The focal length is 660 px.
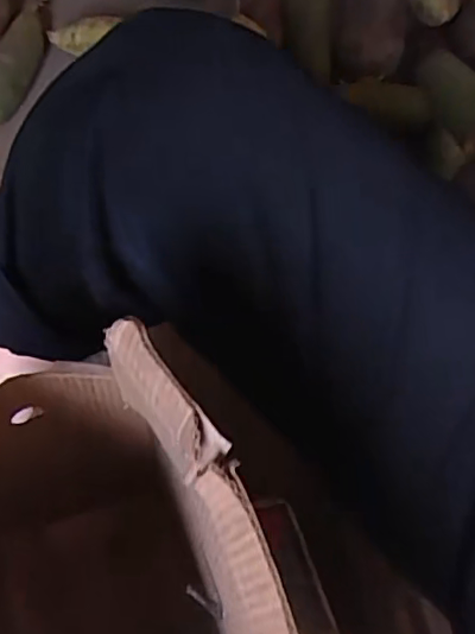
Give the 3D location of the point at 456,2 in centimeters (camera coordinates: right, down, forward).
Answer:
(24.1, -34.8, 77.9)

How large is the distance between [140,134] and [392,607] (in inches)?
18.99

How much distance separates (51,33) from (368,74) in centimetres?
40.6

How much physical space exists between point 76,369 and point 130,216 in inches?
3.32

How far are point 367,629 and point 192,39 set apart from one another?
515 mm

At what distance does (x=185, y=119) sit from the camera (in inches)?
12.24

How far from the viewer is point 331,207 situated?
0.340m

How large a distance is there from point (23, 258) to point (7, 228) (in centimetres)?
2.1

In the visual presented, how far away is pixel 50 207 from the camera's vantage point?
1.208 feet

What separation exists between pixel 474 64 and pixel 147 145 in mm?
645

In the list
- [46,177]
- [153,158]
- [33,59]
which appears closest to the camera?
[153,158]

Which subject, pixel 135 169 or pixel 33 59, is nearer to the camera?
pixel 135 169

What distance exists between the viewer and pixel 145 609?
21.44 inches

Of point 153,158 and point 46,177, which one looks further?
point 46,177

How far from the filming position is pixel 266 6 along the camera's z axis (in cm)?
83.2

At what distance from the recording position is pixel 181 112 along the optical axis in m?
0.309

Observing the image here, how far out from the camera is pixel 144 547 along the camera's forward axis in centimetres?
55.6

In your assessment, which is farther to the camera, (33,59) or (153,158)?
(33,59)

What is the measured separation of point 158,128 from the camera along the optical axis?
313 millimetres

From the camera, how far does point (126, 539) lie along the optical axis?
0.549 meters

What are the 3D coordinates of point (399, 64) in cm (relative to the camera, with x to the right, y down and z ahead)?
(19.5, -30.7, 84.4)

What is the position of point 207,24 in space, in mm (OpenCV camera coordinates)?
(-15, -138, 318)

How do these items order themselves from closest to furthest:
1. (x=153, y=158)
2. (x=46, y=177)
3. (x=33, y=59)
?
(x=153, y=158)
(x=46, y=177)
(x=33, y=59)
